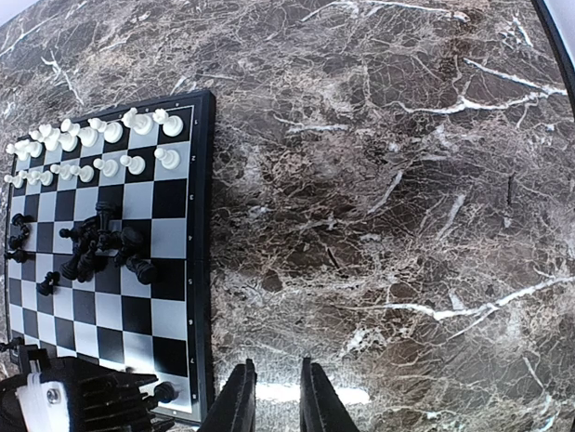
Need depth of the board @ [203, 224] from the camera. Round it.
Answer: 24 centimeters
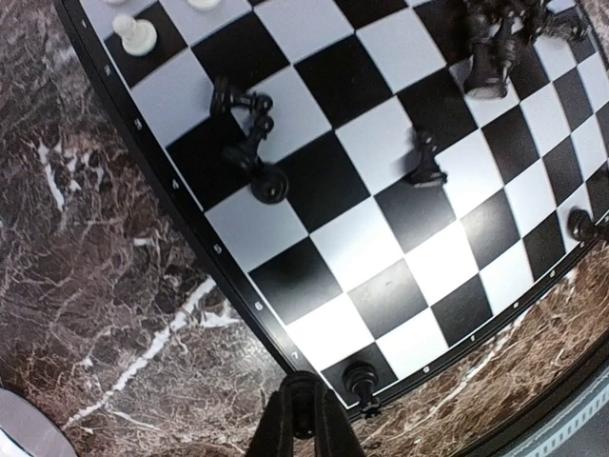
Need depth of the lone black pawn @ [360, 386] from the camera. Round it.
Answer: 14 centimeters
